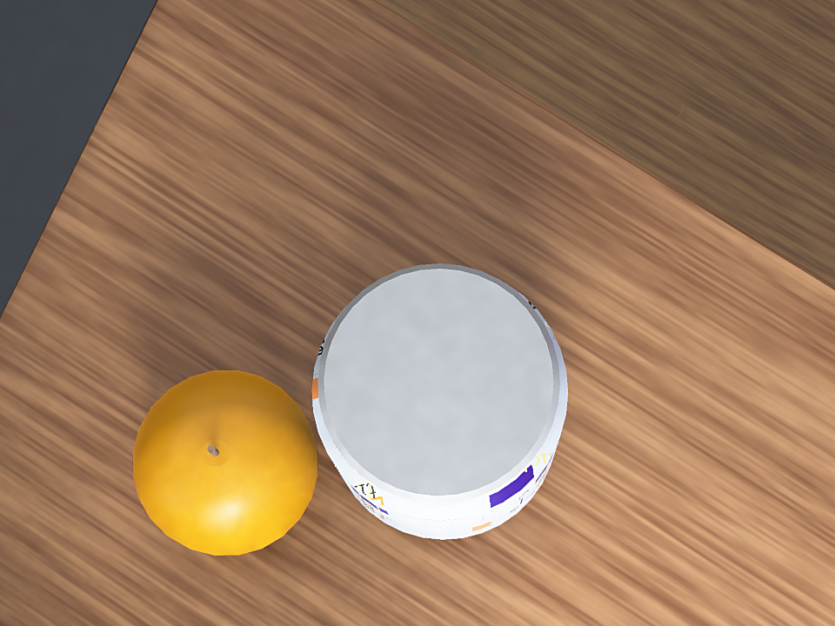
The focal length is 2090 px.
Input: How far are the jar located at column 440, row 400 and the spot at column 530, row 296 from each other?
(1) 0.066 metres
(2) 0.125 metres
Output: 2
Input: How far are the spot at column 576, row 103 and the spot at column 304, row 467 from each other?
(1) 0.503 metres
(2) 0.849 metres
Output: 2
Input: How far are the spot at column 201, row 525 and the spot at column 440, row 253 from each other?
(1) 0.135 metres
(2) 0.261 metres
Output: 1
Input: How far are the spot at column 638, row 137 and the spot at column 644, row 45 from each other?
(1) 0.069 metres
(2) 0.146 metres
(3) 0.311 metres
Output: 1
